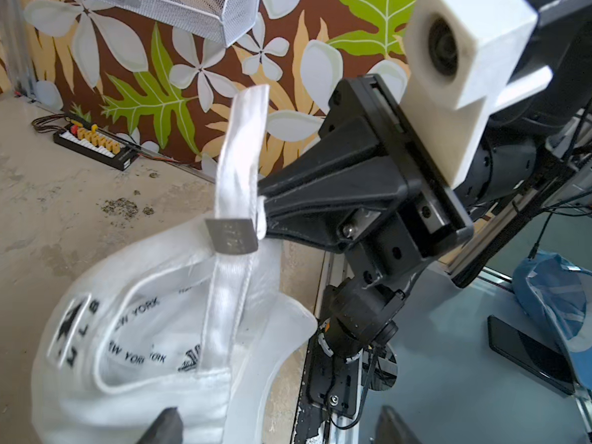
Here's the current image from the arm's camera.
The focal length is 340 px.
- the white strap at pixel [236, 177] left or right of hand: left
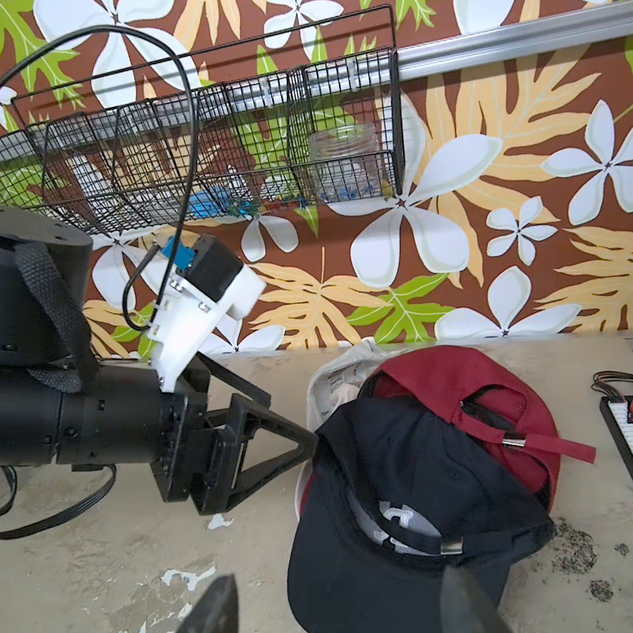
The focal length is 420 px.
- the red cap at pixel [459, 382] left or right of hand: right
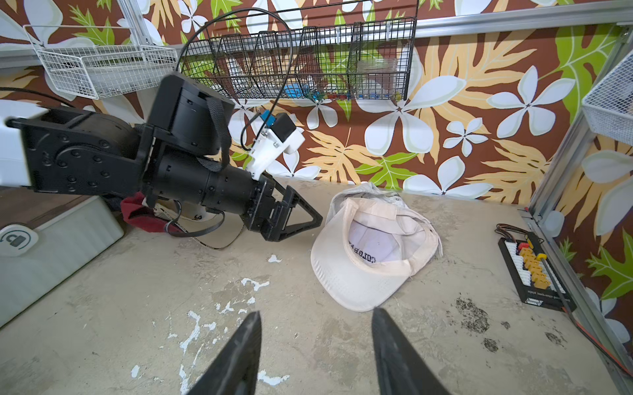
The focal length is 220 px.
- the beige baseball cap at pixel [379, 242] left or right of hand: right
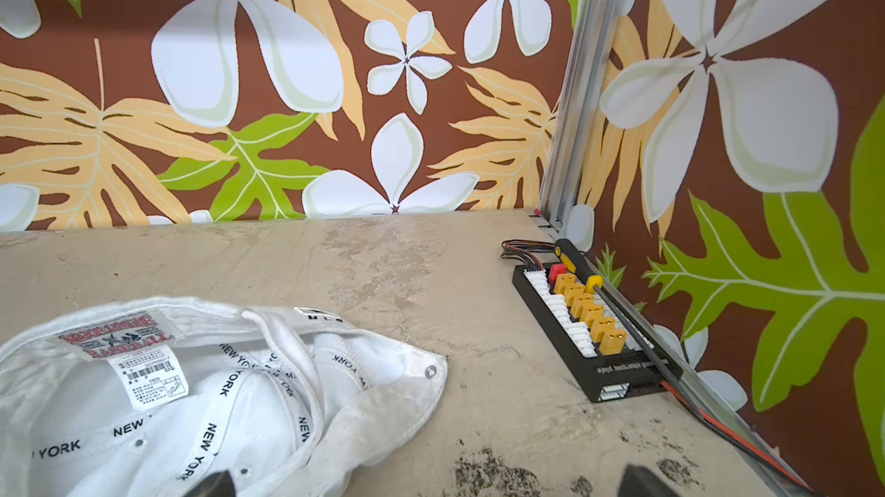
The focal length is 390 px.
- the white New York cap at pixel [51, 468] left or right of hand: left
